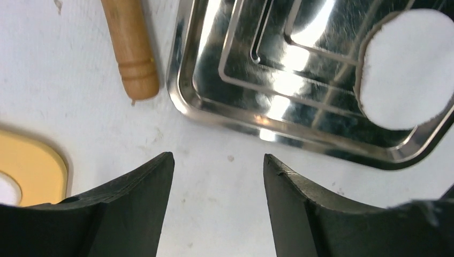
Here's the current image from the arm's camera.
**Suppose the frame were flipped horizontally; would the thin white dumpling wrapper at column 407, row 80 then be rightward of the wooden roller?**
no

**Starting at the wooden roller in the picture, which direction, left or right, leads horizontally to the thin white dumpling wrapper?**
right

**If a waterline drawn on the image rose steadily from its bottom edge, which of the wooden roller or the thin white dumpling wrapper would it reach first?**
the thin white dumpling wrapper

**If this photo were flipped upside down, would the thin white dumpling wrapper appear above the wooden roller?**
yes

